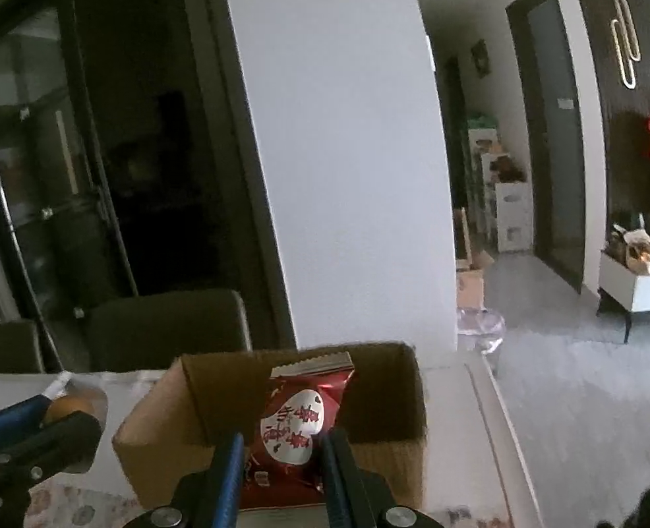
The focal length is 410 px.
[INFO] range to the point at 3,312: 1.6 metres.
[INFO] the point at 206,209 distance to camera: 1.6 metres.
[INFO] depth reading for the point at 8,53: 1.3 metres.
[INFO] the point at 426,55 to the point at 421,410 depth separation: 0.9 metres.
